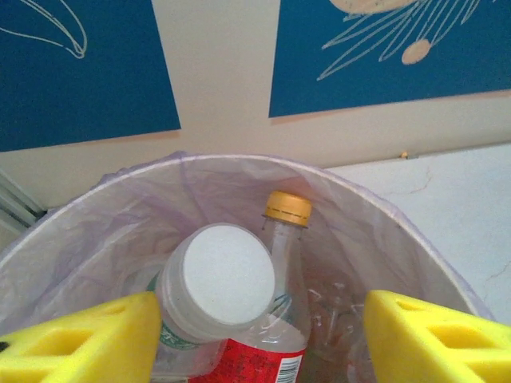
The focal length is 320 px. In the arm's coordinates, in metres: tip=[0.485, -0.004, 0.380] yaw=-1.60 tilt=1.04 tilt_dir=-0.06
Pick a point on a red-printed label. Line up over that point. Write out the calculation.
Red-printed label: pixel (243, 363)
Spot straight below the gripper: (253, 351)
Error right in the picture ~ -0.005 m
Error up in the picture ~ -0.005 m
Picture right, in the arm's axes = (cos(yaw), sin(yaw)) = (cos(-1.60), sin(-1.60)) = (-0.029, -1.000)
Picture up, in the arm's axes = (-sin(yaw), cos(yaw)) = (1.000, -0.029)
Move = error right * picture right + error up * picture up = -0.005 * (-0.029, -1.000) + (-0.005) * (1.000, -0.029) = (-0.005, 0.005) m
New position = tip + move = (0.485, -0.004) + (-0.005, 0.005) = (0.480, 0.001) m
Length of the move = sqrt((-0.005)**2 + 0.005**2) = 0.007 m
Lined up already (within 0.02 m)? 0.007 < 0.02, so yes
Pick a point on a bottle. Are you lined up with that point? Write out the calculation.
Bottle: pixel (265, 354)
Spot straight below the gripper: (253, 351)
Error right in the picture ~ 0.007 m
Error up in the picture ~ -0.001 m
Picture right, in the arm's axes = (cos(yaw), sin(yaw)) = (cos(-1.60), sin(-1.60)) = (-0.029, -1.000)
Picture up, in the arm's axes = (-sin(yaw), cos(yaw)) = (1.000, -0.029)
Move = error right * picture right + error up * picture up = 0.007 * (-0.029, -1.000) + (-0.001) * (1.000, -0.029) = (-0.001, -0.007) m
New position = tip + move = (0.485, -0.004) + (-0.001, -0.007) = (0.484, -0.011) m
Length of the move = sqrt((-0.001)**2 + (-0.007)**2) = 0.007 m
Lined up (within 0.02 m)? 0.007 < 0.02, so yes
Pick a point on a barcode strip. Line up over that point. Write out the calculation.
Barcode strip: pixel (290, 366)
Spot straight below the gripper: (253, 351)
Error right in the picture ~ 0.022 m
Error up in the picture ~ -0.006 m
Picture right, in the arm's axes = (cos(yaw), sin(yaw)) = (cos(-1.60), sin(-1.60)) = (-0.029, -1.000)
Picture up, in the arm's axes = (-sin(yaw), cos(yaw)) = (1.000, -0.029)
Move = error right * picture right + error up * picture up = 0.022 * (-0.029, -1.000) + (-0.006) * (1.000, -0.029) = (-0.007, -0.022) m
New position = tip + move = (0.485, -0.004) + (-0.007, -0.022) = (0.478, -0.026) m
Length of the move = sqrt((-0.007)**2 + (-0.022)**2) = 0.023 m
Lined up already (within 0.02 m)? 0.023 >= 0.02, so no
